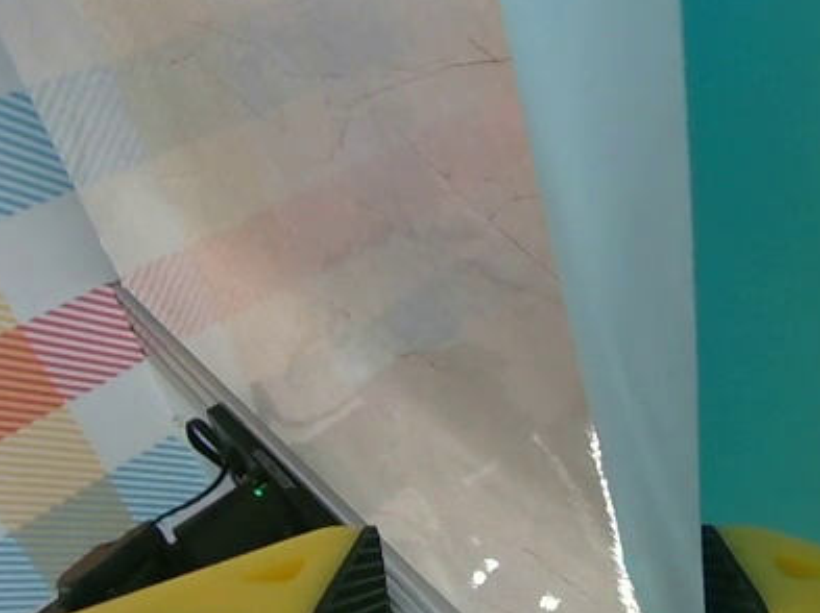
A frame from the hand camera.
The gripper should point straight at the paper at pixel column 585, row 67. How far must it move in each in-plane direction? In m, please. Reply in plain English.
Answer: Aligning the claw with the paper at pixel column 585, row 67 in the tool frame takes 0.008 m right and 0.042 m up.
Does the TCP fall short of the paper at pixel column 585, row 67 after 0.1 m along its heading?
Answer: No.
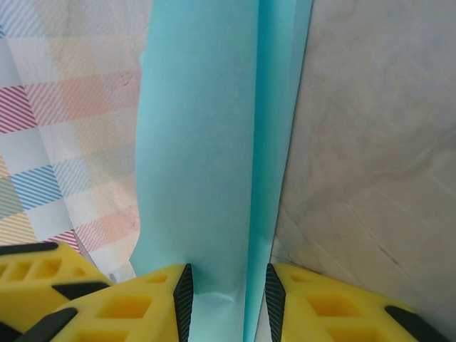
The gripper should point straight at the paper at pixel column 200, row 142. How far must it move in each in-plane direction? In m, please. Reply in plain English.
Answer: Aligning the claw with the paper at pixel column 200, row 142 in the tool frame takes 0.008 m left and 0.045 m up.
Does the TCP fall short of the paper at pixel column 200, row 142 after 0.017 m along its heading?
Answer: No.
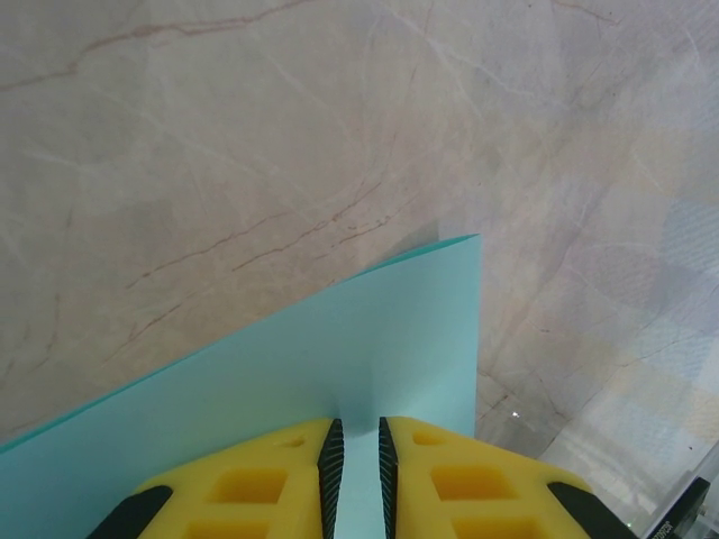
The gripper should point straight at the sheet at pixel column 382, row 338. How far must it move in each in-plane direction? In m, please. Reply in plain English.
Answer: Aligning the claw with the sheet at pixel column 382, row 338 in the tool frame takes 0.005 m right and 0.021 m up.
